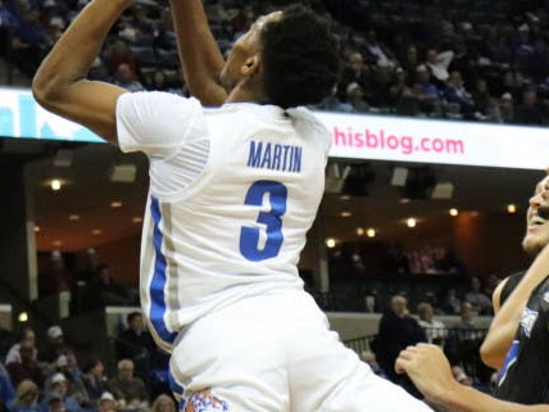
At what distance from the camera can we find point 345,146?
24.6m

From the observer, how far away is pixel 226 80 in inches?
232

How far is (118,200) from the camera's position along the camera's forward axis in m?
29.7

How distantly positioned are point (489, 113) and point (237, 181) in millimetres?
21738

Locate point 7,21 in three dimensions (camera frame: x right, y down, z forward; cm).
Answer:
(-340, -235, 2433)

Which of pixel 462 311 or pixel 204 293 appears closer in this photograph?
pixel 204 293

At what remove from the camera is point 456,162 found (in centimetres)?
2591

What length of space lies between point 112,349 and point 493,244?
11.8 meters

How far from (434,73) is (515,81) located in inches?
66.9

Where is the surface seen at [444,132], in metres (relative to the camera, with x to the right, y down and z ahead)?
(2.29, -0.99, 25.80)

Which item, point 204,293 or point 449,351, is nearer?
point 204,293

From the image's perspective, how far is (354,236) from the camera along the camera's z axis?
34.6m

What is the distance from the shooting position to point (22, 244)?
2664 cm

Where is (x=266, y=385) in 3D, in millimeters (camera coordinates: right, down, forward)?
(-23, 488, 5219)

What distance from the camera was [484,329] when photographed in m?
24.5

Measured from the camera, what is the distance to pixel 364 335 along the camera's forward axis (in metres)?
25.9

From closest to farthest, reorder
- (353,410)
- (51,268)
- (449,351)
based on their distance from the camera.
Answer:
1. (353,410)
2. (449,351)
3. (51,268)

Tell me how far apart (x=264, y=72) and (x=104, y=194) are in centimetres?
2359

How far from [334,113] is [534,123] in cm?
405

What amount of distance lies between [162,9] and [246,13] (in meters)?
1.34

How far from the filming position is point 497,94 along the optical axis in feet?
93.8

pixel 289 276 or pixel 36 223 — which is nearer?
pixel 289 276

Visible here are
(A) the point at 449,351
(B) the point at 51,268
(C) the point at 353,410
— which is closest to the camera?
(C) the point at 353,410
